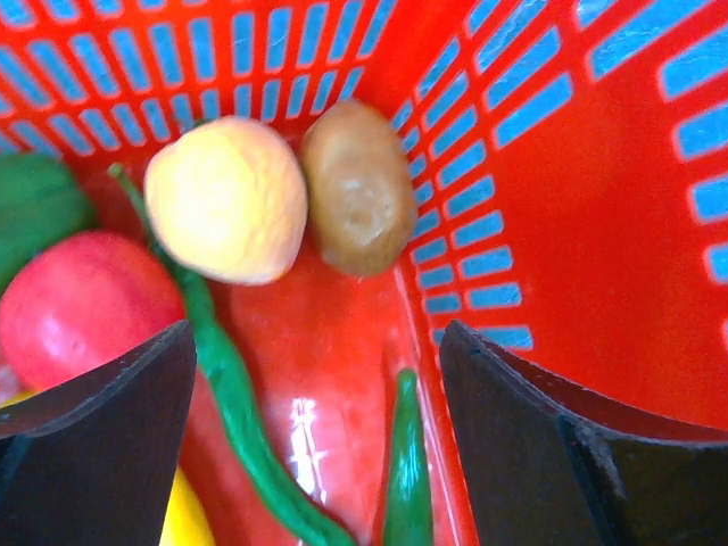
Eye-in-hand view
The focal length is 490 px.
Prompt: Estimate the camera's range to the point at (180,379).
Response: About 12.6 cm.

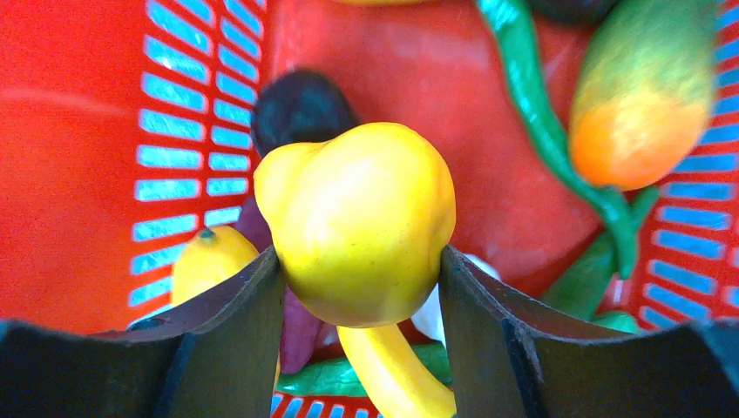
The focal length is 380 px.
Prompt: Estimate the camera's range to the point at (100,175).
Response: About 13.9 cm.

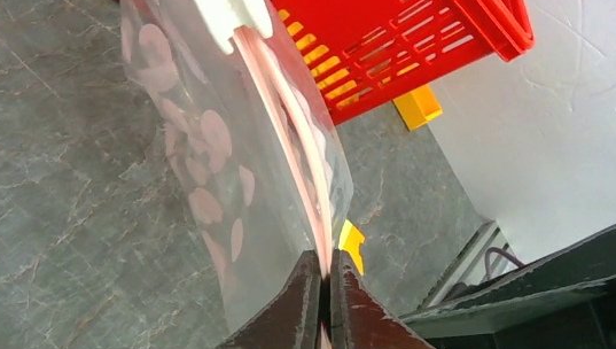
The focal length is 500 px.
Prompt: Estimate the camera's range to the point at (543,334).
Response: About 18.7 cm.

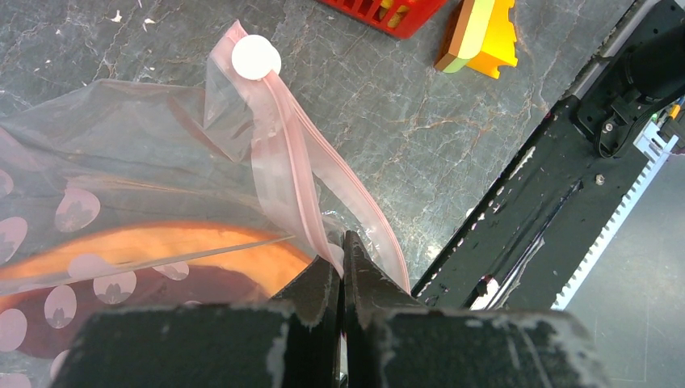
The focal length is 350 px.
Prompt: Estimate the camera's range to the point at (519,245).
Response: About 34.1 cm.

